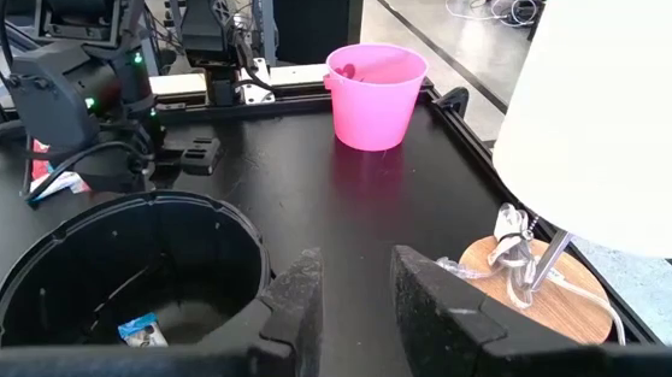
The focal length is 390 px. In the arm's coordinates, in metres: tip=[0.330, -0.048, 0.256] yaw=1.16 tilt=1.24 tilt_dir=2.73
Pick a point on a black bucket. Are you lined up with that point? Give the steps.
Black bucket: at (65, 288)
Spot straight below the gripper: below the image
Gap right in the image: about -0.204 m
Gap up in the image: about 0.117 m
Image right, in the arm's axes = (cos(yaw), sin(yaw)) = (cos(1.16), sin(1.16)) = (0.399, 0.917)
Image up, in the arm's axes = (-sin(yaw), cos(yaw)) = (-0.917, 0.399)
Move = gap right * image right + gap up * image up = -0.204 * (0.399, 0.917) + 0.117 * (-0.917, 0.399) = (-0.189, -0.140) m
New position = tip + move = (0.330, -0.048) + (-0.189, -0.140) = (0.141, -0.188) m
Length of the move = sqrt((-0.189)^2 + (-0.140)^2) = 0.235 m
Lined up (within 0.02 m)? 0.235 >= 0.02, so no
